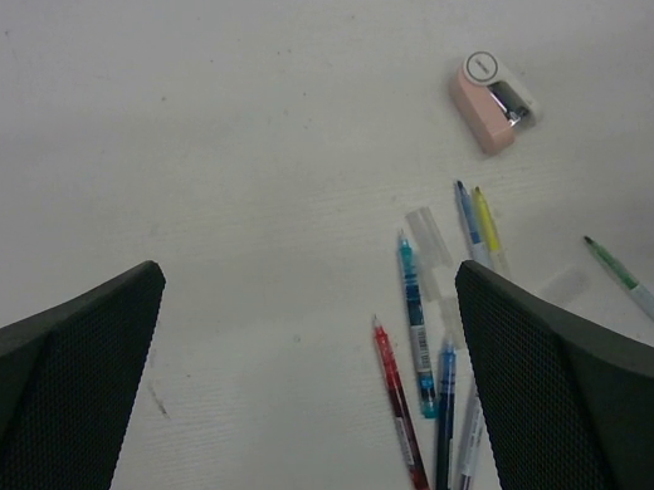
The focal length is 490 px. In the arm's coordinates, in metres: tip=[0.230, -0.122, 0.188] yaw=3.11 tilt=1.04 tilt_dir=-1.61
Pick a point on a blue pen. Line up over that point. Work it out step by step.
Blue pen: pixel (405, 253)
Where the gripper would land: (311, 306)
Offset right in the image ≈ 0.062 m
Offset up in the image ≈ 0.035 m
Image right, in the arm's axes = (cos(yaw), sin(yaw)) = (cos(3.11), sin(3.11)) = (-1.000, 0.032)
Image up, in the arm's axes = (-sin(yaw), cos(yaw)) = (-0.032, -1.000)
Move = offset right · image right + offset up · image up = 0.062 · (-1.000, 0.032) + 0.035 · (-0.032, -1.000) = (-0.063, -0.033) m
New position = tip + move = (0.230, -0.122) + (-0.063, -0.033) = (0.167, -0.155) m
Length of the move = √((-0.063)² + (-0.033)²) = 0.071 m
Lined up before the move (within 0.02 m)? 0.071 ≥ 0.02, so no
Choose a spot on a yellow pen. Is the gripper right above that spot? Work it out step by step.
Yellow pen: pixel (487, 221)
Where the gripper would land: (311, 306)
Offset right in the image ≈ 0.117 m
Offset up in the image ≈ 0.057 m
Image right, in the arm's axes = (cos(yaw), sin(yaw)) = (cos(3.11), sin(3.11)) = (-1.000, 0.032)
Image up, in the arm's axes = (-sin(yaw), cos(yaw)) = (-0.032, -1.000)
Move = offset right · image right + offset up · image up = 0.117 · (-1.000, 0.032) + 0.057 · (-0.032, -1.000) = (-0.119, -0.053) m
New position = tip + move = (0.230, -0.122) + (-0.119, -0.053) = (0.111, -0.175) m
Length of the move = √((-0.119)² + (-0.053)²) = 0.130 m
Lined up (within 0.02 m)? 0.130 ≥ 0.02, so no
